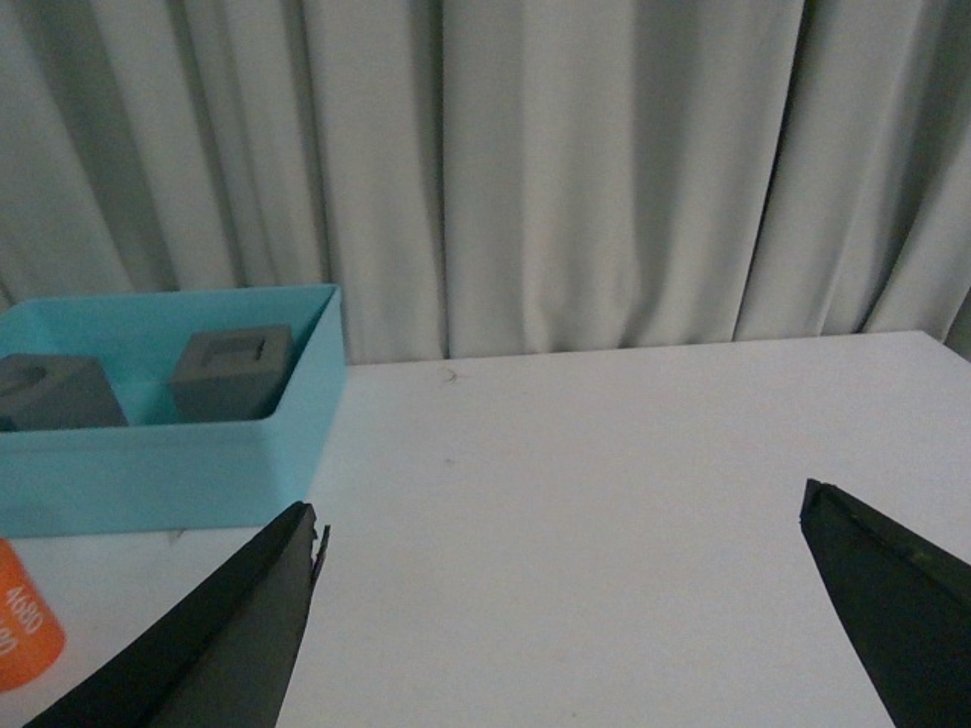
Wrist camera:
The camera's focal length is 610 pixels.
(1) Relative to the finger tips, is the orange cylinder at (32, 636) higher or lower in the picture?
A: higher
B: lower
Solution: B
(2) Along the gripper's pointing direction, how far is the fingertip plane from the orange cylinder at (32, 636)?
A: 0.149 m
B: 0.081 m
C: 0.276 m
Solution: A
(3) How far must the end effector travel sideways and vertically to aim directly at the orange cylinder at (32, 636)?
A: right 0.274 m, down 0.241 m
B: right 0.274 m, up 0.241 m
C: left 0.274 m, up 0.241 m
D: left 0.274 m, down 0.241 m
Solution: D
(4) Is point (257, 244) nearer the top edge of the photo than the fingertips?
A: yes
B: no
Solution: A
